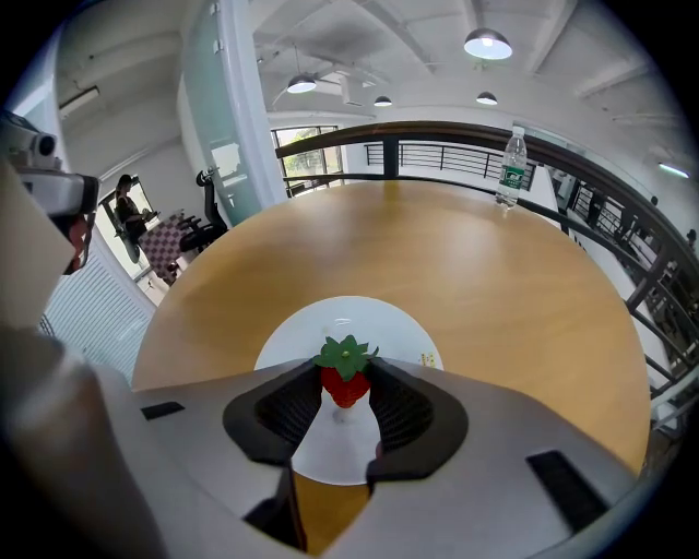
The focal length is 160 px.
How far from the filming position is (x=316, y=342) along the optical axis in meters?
0.142

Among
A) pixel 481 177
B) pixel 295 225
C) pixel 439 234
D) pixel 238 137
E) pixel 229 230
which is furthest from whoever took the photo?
pixel 481 177

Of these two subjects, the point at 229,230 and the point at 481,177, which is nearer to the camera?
the point at 229,230

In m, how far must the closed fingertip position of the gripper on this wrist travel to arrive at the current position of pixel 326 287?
0.103

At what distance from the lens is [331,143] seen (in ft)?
2.387

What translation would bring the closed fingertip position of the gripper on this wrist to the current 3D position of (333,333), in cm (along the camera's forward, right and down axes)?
(4.0, -0.7, 0.1)

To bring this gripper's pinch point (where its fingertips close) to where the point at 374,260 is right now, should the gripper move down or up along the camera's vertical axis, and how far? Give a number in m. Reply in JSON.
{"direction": "up", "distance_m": 0.074}

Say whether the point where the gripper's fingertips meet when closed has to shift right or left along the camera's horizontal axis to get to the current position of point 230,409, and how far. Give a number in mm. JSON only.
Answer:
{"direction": "left", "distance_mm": 33}

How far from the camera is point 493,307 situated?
5.75 inches

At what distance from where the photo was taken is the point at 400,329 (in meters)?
0.142

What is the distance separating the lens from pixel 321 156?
15.065ft

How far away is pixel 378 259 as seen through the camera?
0.230 metres

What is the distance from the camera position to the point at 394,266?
213 millimetres

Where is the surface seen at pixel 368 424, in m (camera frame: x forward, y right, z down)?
(0.091, 0.014, 0.104)

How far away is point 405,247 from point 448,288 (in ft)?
0.315

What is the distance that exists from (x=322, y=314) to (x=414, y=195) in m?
0.443

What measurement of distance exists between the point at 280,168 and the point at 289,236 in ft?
3.035

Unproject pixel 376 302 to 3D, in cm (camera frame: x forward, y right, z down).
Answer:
(16.8, 2.8, 2.9)

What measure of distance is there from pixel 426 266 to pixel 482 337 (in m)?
0.110

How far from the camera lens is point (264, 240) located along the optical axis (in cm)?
32.7

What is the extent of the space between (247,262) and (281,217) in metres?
0.203

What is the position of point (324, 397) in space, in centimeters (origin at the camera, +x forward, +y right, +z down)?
(11.4, -1.9, 9.9)

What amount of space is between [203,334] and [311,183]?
5.372 metres

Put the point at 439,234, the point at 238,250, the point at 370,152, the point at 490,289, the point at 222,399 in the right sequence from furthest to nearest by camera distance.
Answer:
the point at 370,152 > the point at 238,250 > the point at 439,234 > the point at 490,289 > the point at 222,399

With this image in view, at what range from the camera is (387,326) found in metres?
0.145

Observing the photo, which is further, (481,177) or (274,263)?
(481,177)

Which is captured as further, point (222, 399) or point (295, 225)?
point (295, 225)
